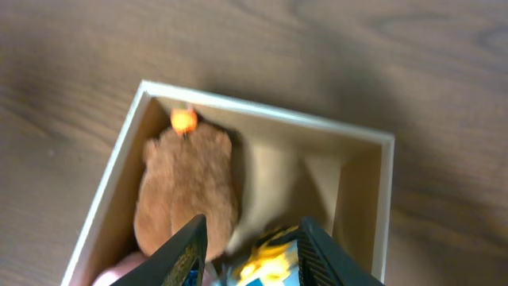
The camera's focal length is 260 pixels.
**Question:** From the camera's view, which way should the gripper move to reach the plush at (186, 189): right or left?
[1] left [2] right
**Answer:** 1

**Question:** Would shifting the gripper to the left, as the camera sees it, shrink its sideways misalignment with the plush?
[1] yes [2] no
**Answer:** 1

